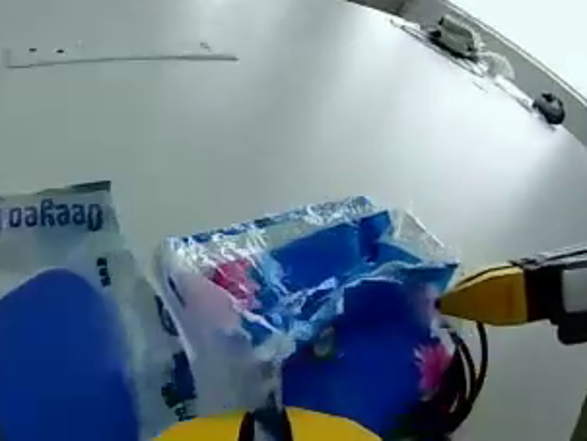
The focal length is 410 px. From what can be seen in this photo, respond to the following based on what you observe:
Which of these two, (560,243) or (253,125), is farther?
(560,243)

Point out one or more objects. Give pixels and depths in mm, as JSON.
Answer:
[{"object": "crinkly blue bag", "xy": [306, 292], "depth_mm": 159}, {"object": "table", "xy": [214, 138], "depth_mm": 351}]

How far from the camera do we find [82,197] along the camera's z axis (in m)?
0.216

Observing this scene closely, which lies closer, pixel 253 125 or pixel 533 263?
pixel 533 263

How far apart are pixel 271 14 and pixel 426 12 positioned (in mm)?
1974

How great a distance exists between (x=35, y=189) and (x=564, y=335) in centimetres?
32.9

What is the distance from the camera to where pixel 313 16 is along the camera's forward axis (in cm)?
88.0

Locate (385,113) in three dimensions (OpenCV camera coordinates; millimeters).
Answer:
(131, -151, 557)

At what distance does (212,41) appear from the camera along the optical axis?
1.740ft

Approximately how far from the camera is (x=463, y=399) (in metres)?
0.230

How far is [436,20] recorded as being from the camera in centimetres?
223.3

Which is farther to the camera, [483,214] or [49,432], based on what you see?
[483,214]

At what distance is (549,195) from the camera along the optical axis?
2.092 feet

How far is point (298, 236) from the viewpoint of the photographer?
17.8 centimetres

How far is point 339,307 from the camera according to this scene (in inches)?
6.22

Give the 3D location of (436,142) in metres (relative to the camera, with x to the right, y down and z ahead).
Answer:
(0.204, -0.111, 0.555)

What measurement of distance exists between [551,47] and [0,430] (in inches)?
101.89

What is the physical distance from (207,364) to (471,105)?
0.875 m
